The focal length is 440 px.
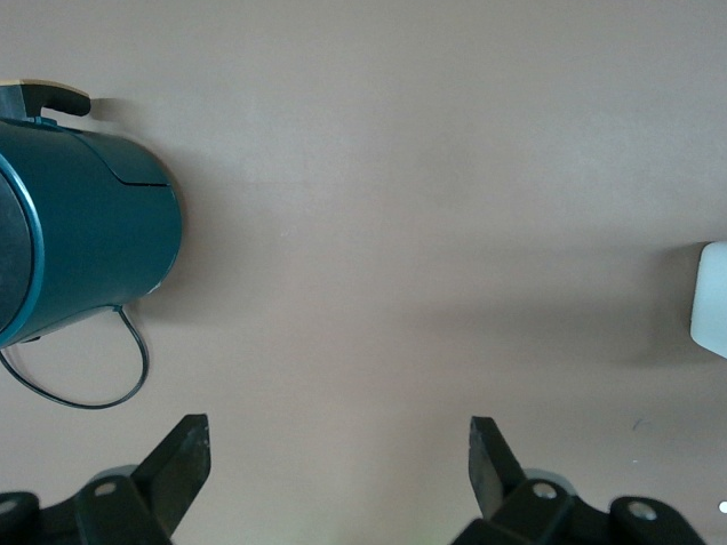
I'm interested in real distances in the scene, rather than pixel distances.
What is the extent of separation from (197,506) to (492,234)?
23.99 inches

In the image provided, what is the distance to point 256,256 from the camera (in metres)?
0.614

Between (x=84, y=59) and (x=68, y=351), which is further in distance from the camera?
(x=68, y=351)

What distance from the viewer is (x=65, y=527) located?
0.328 feet

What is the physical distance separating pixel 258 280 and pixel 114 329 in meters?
0.230

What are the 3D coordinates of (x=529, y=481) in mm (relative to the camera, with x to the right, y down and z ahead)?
(41, 52, 108)

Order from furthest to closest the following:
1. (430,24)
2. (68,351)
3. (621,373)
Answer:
1. (68,351)
2. (621,373)
3. (430,24)

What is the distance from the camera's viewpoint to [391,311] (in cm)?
61.5

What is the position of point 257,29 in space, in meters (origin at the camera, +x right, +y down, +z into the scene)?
(-0.135, -0.310, 0.565)

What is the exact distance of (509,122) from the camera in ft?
1.854

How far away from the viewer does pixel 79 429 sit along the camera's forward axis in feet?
2.218

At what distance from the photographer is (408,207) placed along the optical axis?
1.936 ft

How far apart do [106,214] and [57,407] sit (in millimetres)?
396

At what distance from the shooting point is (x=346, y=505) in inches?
26.34

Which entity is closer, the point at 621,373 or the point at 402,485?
the point at 621,373

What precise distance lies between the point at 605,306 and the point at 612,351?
0.065 m

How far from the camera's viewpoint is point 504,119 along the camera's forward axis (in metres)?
0.565

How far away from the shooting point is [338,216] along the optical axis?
598 millimetres

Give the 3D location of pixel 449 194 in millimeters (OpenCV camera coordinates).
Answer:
(114, -102, 584)

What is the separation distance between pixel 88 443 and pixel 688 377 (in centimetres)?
88.9

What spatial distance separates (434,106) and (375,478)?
1.752 feet

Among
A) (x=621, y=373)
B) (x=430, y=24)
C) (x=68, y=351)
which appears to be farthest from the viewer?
(x=68, y=351)

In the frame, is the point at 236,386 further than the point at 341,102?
Yes
